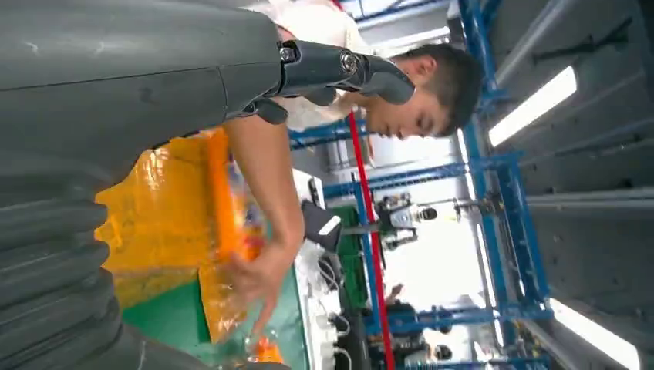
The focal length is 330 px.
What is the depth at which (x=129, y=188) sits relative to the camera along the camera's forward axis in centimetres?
41.8

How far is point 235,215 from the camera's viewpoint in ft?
2.06
